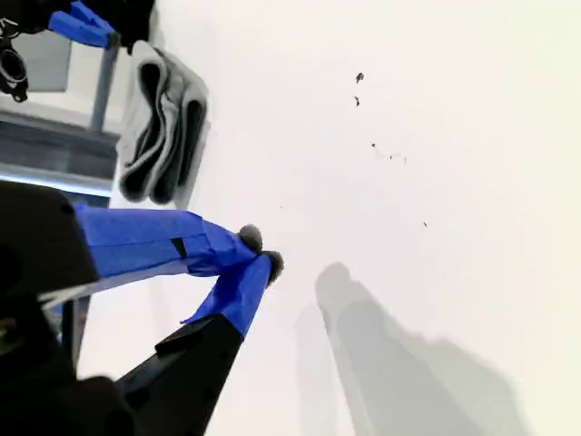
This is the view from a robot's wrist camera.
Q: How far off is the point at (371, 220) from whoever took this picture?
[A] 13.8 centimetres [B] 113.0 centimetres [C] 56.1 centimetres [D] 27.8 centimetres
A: [A]
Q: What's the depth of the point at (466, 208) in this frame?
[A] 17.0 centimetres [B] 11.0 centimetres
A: [B]
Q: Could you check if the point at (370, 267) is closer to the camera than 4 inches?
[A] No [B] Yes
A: [A]
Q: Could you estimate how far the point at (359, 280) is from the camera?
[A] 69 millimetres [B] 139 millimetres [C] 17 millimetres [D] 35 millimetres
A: [B]
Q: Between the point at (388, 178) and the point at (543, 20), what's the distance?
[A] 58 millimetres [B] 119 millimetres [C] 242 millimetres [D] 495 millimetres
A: [A]
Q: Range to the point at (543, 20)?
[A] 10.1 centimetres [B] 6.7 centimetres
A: [A]
